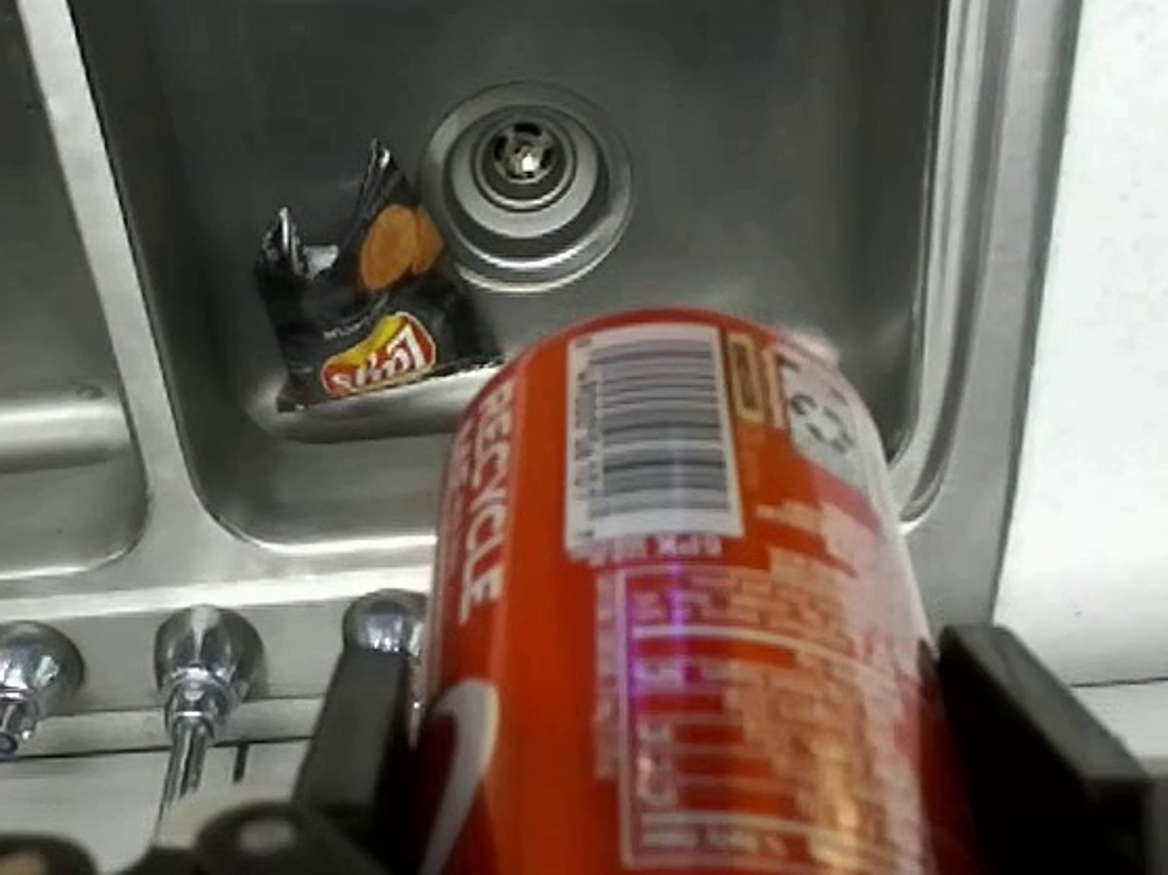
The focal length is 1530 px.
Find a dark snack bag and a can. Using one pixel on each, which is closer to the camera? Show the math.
Dark snack bag: at (379, 331), depth ≈ 80.1 cm
Can: at (695, 827), depth ≈ 12.4 cm
Comparison: 12.4 < 80.1
Closer to the camera: can
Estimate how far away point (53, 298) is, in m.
0.852
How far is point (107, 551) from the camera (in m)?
0.824
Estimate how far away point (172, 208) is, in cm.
75.7
